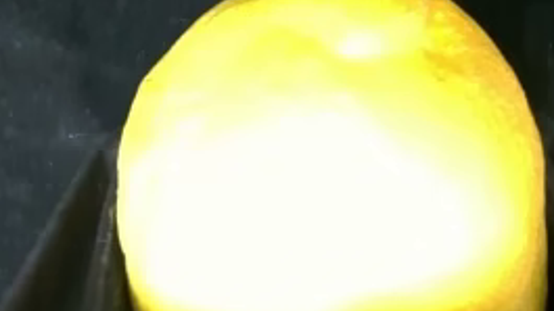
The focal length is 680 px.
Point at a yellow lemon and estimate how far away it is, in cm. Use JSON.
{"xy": [333, 161], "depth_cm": 7.8}
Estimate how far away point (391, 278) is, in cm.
7.9
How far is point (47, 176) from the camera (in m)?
0.12
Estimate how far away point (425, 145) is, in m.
0.08
